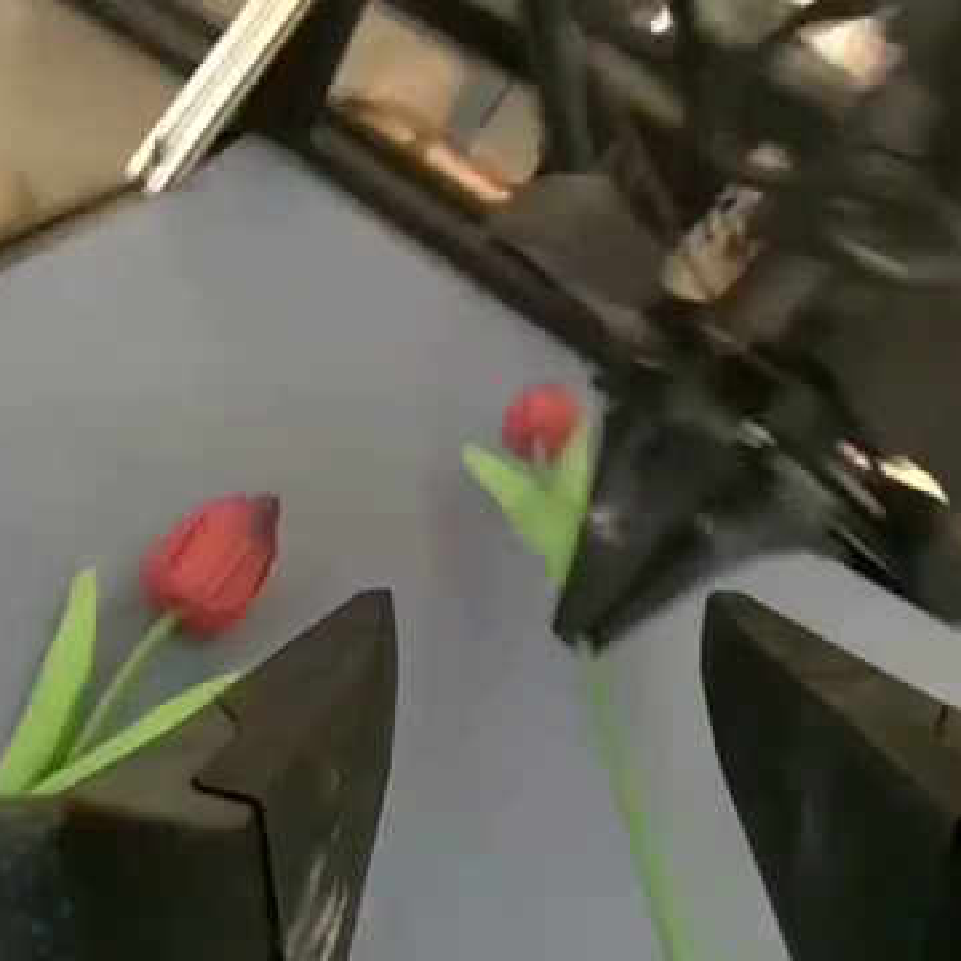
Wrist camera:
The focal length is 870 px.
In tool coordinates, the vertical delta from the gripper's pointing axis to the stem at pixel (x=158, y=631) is 0.080 metres down.
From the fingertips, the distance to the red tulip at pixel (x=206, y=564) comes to 0.171 metres.
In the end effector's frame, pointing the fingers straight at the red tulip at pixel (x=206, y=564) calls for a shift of 0.089 metres left and 0.056 metres down.
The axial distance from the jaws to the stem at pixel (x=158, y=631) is 0.136 metres.
